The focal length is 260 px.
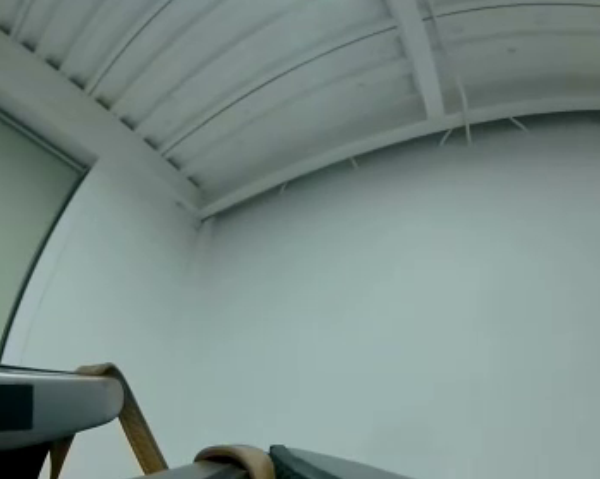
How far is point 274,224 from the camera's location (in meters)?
2.21

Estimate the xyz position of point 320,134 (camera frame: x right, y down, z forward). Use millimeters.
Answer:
(177, -870, 2207)

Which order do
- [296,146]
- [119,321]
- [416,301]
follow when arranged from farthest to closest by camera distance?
[296,146]
[119,321]
[416,301]

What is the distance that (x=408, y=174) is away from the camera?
6.199 feet

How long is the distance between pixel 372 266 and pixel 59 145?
8.742 ft

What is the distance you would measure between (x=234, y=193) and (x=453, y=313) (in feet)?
6.60

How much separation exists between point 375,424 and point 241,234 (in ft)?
6.09

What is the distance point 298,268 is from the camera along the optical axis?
180.7 centimetres

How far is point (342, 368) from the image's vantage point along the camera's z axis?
4.087ft

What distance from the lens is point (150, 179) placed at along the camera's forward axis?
7.431 feet

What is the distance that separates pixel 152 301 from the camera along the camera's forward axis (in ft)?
6.10

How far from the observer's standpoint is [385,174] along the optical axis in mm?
1987

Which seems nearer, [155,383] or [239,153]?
[155,383]

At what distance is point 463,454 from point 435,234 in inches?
45.62

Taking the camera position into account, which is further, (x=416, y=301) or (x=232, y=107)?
(x=232, y=107)

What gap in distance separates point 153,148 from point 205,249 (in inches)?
43.56

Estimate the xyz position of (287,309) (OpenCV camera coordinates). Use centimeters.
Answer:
(-7.3, 44.9, 163.0)

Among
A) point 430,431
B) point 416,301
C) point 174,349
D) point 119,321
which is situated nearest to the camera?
point 430,431

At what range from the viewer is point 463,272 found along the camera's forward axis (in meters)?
1.30

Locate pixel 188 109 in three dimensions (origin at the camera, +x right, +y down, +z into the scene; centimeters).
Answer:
(-87.0, -111.8, 203.1)

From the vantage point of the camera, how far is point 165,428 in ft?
4.70

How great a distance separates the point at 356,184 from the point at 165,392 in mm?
2205

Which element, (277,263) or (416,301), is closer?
(416,301)
